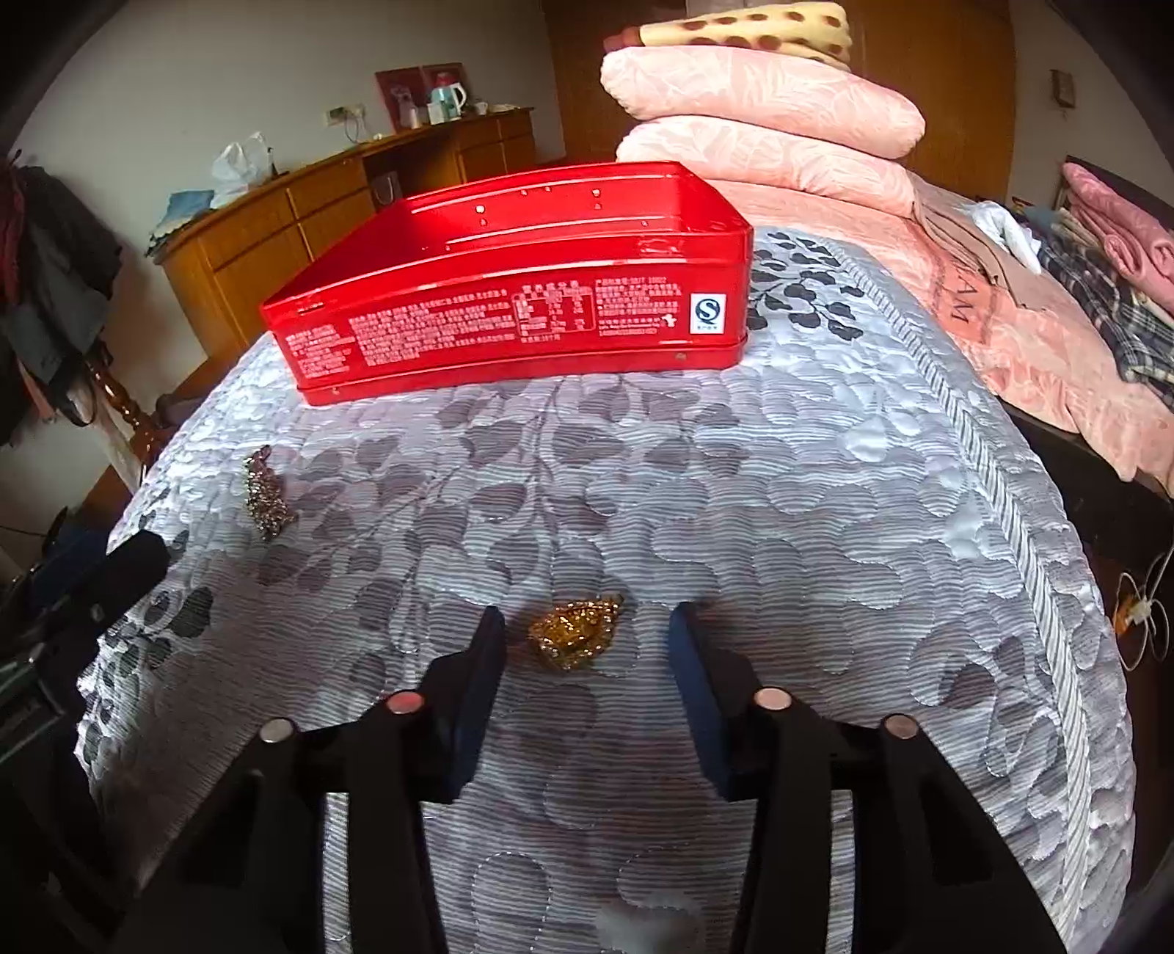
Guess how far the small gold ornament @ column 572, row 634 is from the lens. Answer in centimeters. 12.0 cm
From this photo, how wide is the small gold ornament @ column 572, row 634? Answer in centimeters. 1.7 cm
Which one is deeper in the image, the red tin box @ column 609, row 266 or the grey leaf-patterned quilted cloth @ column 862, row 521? the red tin box
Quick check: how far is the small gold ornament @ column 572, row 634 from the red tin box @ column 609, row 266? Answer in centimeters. 14.0 cm
